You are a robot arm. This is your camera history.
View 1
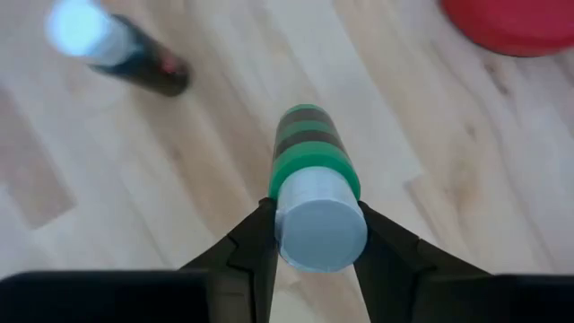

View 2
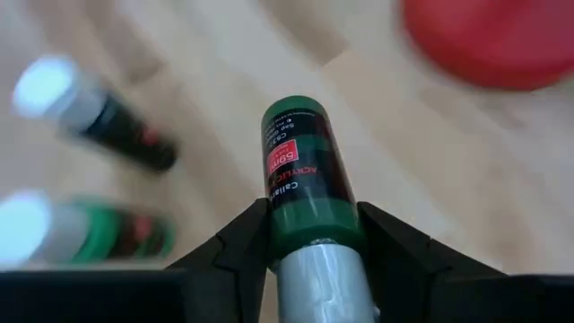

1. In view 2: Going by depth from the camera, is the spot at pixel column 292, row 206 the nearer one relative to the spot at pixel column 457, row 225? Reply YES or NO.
YES
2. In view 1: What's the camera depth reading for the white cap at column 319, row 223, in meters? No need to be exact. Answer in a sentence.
The white cap at column 319, row 223 sits about 0.08 m away.
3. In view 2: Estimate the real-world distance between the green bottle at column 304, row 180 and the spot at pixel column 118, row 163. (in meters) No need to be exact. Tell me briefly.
About 0.20 m.
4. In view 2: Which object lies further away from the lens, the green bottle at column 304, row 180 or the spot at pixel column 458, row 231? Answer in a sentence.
The spot at pixel column 458, row 231 is further.
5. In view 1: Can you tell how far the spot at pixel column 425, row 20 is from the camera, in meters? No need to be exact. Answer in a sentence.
The spot at pixel column 425, row 20 sits about 0.22 m away.
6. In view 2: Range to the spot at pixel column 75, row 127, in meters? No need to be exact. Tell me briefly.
0.14 m.
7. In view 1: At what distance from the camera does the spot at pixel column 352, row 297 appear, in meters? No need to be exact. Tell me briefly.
Close to 0.24 m.
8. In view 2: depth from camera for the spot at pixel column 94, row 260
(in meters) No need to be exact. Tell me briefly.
Looks like 0.14 m.
